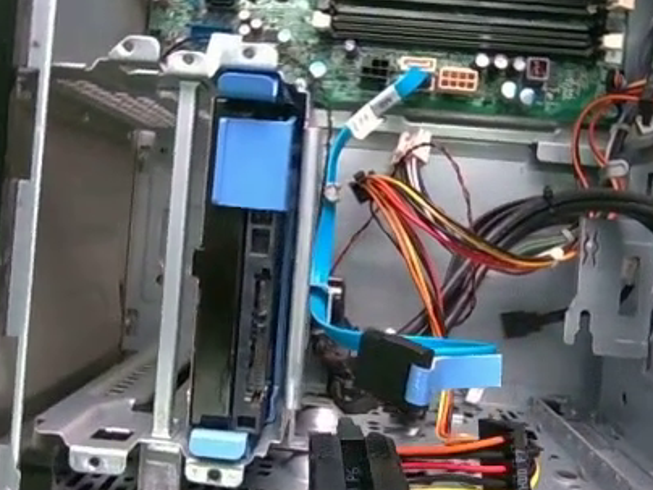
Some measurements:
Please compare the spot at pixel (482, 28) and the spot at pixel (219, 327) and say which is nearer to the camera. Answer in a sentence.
The spot at pixel (219, 327) is nearer the lens.

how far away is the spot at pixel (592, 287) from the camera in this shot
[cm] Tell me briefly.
28.3 centimetres or so.

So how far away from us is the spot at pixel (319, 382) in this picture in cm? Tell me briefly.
Close to 31.0 centimetres.

